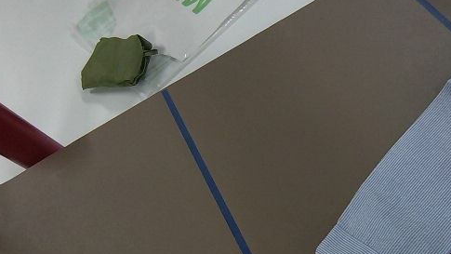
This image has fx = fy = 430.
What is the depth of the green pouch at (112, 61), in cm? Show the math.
Physical size ≈ 12.6 cm
Opposite edges: (86, 63), (149, 59)
Size in pixels = sqrt((149 - 86)^2 + (63 - 59)^2) = 63 px
Depth = focal length * physical size / size in pixels = 430 * 12.6 / 63 = 86.0 cm
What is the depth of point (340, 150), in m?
0.567
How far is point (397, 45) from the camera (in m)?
0.618
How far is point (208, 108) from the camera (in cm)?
63.9
